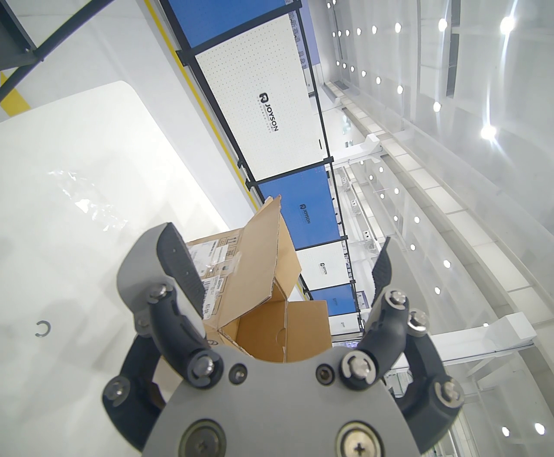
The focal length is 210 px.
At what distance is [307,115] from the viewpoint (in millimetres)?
2240

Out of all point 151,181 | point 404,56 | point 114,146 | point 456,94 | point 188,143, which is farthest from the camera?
point 404,56

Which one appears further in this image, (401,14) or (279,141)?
(401,14)

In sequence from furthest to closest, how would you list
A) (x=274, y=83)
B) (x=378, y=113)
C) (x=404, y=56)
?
(x=378, y=113), (x=404, y=56), (x=274, y=83)

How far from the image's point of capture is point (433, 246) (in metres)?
5.56

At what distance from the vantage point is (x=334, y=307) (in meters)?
4.43

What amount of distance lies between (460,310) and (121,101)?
23.262 feet

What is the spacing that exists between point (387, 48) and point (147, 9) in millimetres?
6684

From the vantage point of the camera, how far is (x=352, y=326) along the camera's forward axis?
208.60 inches

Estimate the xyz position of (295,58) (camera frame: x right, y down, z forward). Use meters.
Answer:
(0.113, -1.620, 1.910)

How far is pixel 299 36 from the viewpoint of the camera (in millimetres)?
1802

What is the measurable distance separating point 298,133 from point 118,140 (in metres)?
2.24

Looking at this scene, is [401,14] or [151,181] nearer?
[151,181]

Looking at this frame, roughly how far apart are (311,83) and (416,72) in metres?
4.96

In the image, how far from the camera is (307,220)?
3204 millimetres

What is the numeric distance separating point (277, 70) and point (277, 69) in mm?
11

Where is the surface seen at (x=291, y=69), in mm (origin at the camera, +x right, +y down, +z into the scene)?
(74, -1553, 1967)

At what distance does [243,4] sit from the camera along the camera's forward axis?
165.7cm

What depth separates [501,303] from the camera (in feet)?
13.45

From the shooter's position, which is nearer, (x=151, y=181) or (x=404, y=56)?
(x=151, y=181)

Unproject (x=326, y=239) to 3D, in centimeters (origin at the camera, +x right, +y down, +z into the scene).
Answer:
(72.9, 18.6, 346.3)

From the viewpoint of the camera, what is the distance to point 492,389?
14.352 feet

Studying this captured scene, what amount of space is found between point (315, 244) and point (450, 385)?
11.555ft
